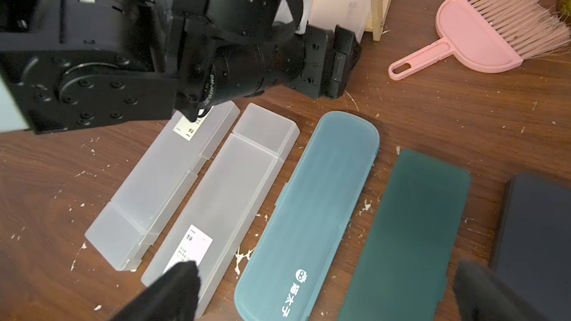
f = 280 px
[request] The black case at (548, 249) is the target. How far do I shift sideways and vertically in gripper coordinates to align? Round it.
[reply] Go 19 centimetres right and 10 centimetres down.
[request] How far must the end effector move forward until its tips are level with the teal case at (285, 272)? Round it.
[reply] The teal case at (285, 272): 12 centimetres.
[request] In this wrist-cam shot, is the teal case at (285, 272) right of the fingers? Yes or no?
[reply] no
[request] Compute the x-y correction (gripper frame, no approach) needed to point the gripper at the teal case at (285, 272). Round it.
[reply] It's 3 centimetres left and 16 centimetres down in the gripper's frame.
